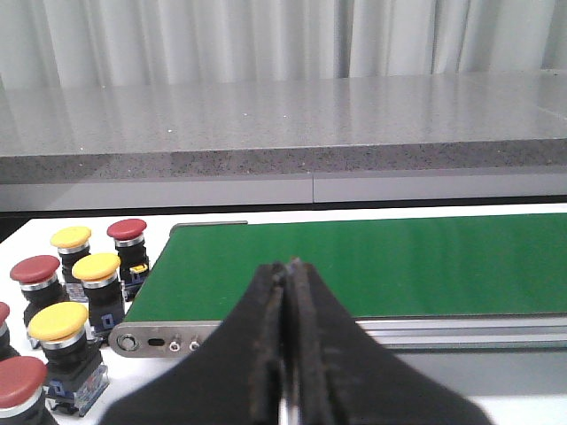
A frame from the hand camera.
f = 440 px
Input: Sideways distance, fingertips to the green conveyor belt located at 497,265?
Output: Right: 178 mm
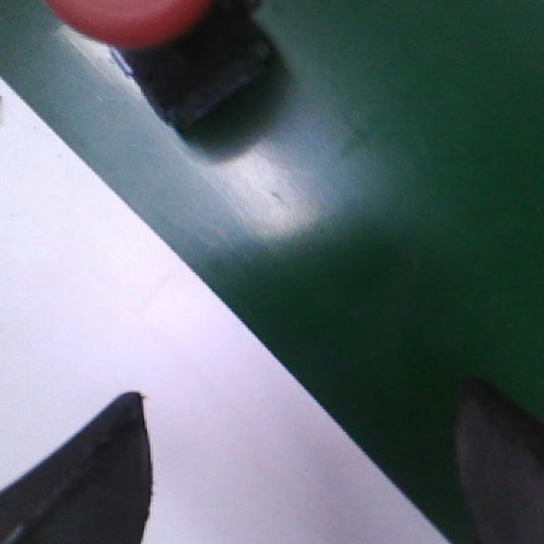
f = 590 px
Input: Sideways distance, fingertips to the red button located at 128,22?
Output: Left: 38 mm
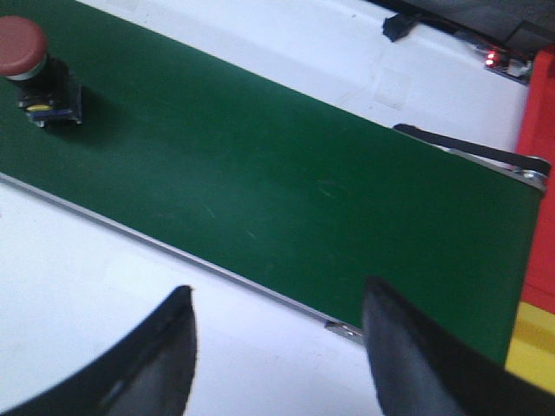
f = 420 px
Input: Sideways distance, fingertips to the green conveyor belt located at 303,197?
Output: Right: 19 mm
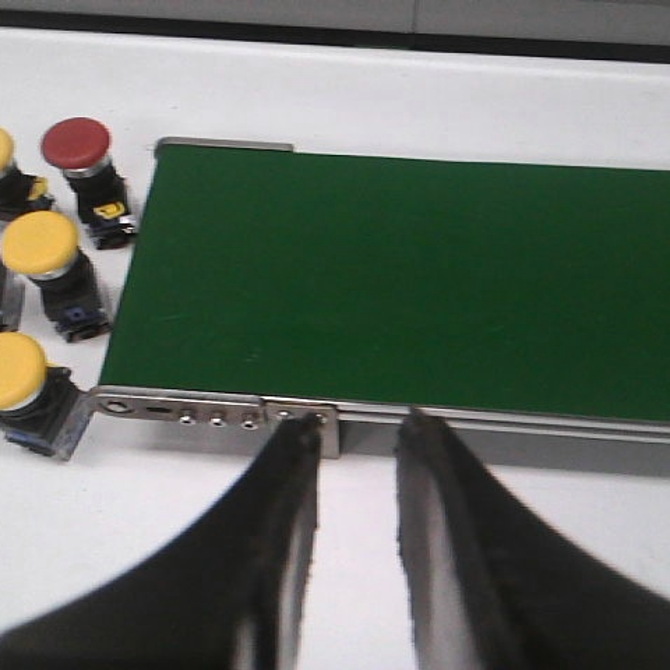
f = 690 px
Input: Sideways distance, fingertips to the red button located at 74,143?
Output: Left: 153 mm
